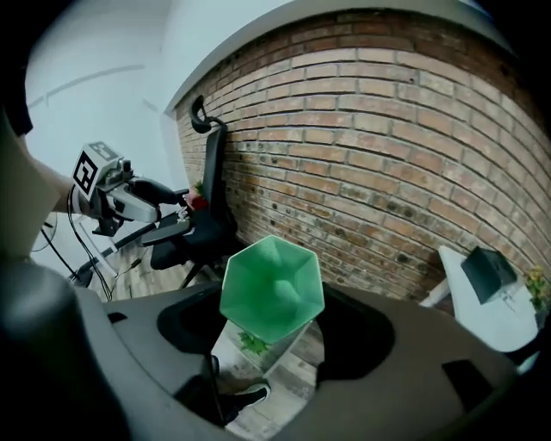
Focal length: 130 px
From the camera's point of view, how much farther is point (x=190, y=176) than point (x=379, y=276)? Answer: Point (x=190, y=176) is more remote from the camera than point (x=379, y=276) by 902 millimeters.
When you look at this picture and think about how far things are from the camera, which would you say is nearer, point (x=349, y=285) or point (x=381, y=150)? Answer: In the comparison between point (x=349, y=285) and point (x=381, y=150), the closer to the camera is point (x=381, y=150).
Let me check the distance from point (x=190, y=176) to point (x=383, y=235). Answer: In the real scene, point (x=190, y=176) and point (x=383, y=235) are separated by 1831 millimeters, point to point.
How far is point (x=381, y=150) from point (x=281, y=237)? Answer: The vector from point (x=381, y=150) to point (x=281, y=237) has a length of 647 millimeters.
